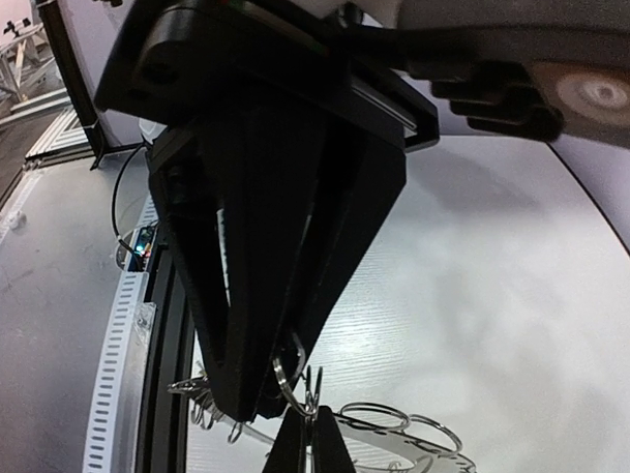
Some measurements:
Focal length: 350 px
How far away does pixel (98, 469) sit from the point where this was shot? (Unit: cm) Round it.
28
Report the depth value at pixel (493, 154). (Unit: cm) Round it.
63
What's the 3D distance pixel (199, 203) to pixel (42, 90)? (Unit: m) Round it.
4.75
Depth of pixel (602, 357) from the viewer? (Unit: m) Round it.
0.34
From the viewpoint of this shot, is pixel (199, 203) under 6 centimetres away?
no
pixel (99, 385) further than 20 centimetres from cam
yes
